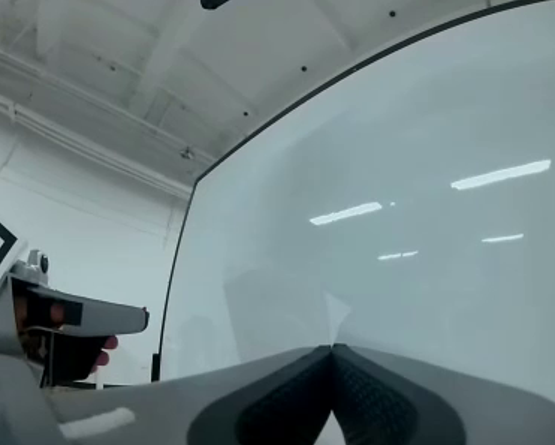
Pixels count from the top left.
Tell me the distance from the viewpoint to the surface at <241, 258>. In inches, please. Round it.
Roughly 15in.
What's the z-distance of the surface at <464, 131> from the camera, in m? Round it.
That's 0.17m.
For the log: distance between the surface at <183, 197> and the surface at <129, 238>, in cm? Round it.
The distance is about 94cm.
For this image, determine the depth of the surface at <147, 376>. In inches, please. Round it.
Depth: 99in.
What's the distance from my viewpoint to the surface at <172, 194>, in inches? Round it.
Around 128in.
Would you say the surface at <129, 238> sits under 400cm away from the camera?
yep
